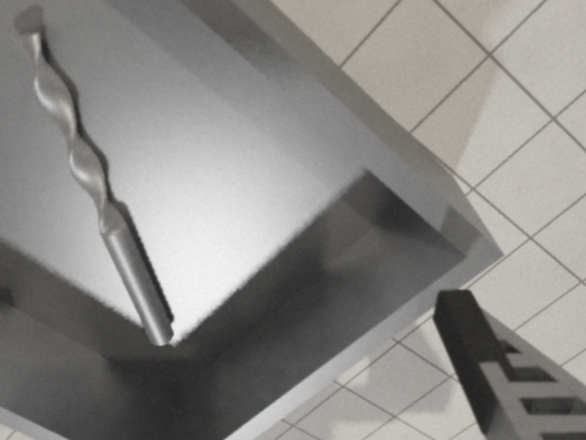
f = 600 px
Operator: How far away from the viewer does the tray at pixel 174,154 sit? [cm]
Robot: ~14.8 cm
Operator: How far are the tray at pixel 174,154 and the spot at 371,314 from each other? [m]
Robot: ~0.062 m
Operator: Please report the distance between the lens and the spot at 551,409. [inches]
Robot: ~3.9 in
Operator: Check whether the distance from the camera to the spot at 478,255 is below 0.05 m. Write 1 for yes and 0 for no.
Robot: 0
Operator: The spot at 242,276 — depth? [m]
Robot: ~0.169 m
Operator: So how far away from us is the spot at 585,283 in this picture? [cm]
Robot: ~18.5 cm
